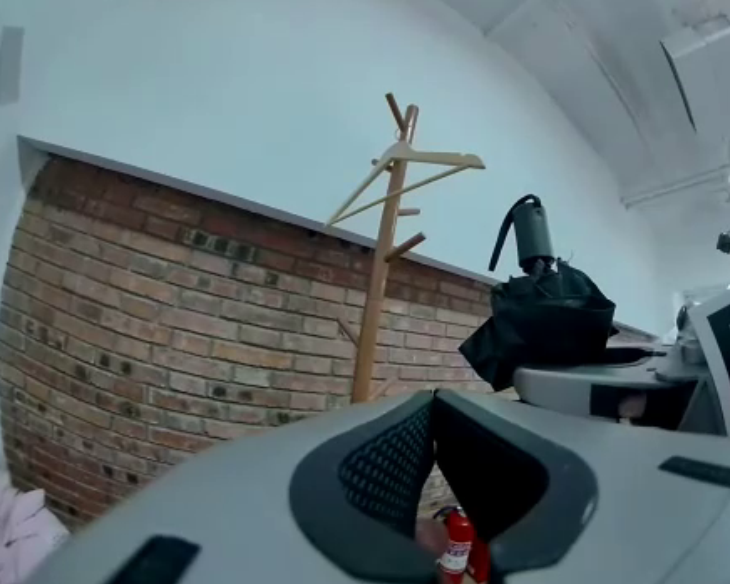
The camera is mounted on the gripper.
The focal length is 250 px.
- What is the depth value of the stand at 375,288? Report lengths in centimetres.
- Approximately 47.5 cm.
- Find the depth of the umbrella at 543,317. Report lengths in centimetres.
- 14.3 cm, roughly.
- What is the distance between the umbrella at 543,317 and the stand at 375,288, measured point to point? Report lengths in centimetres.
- Close to 34.8 cm.
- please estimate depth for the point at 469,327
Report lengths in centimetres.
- I'd say 100.4 cm.
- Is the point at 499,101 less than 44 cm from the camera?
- no
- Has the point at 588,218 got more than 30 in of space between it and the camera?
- yes
